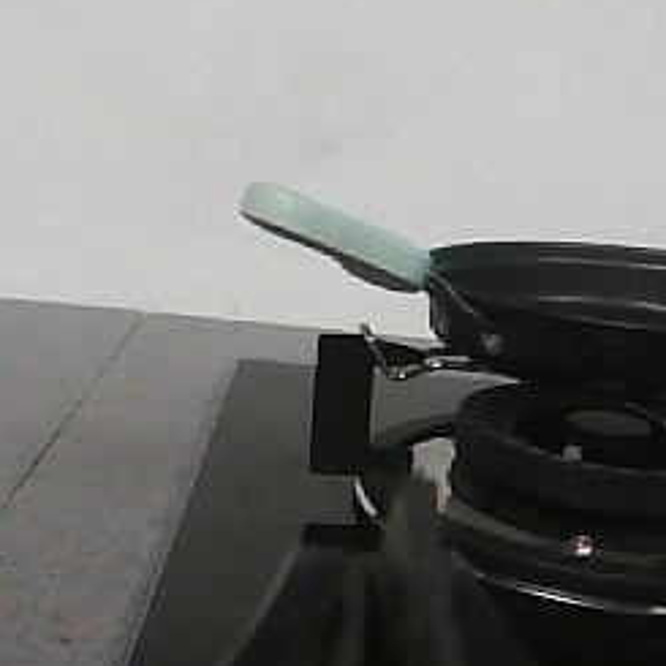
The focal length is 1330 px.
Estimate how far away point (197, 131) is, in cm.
71.8
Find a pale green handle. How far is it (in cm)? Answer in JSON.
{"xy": [333, 235], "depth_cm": 41.0}
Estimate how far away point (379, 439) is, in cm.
48.0
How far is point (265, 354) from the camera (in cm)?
67.4
